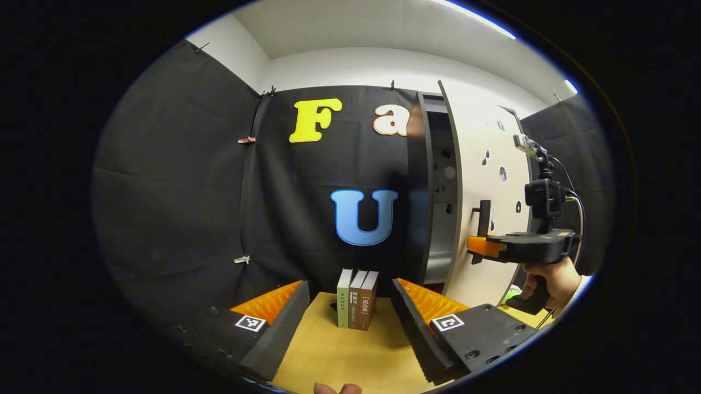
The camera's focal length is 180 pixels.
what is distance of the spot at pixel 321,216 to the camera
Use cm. It's roughly 86.3 cm from the lens.
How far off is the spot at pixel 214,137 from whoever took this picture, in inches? Estimated at 21.9 in.
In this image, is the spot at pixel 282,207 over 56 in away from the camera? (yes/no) no
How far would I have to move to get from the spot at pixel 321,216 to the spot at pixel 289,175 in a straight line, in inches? Just about 11.4 in.
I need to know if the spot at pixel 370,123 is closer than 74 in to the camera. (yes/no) yes
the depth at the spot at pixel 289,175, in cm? Close to 85.5 cm.
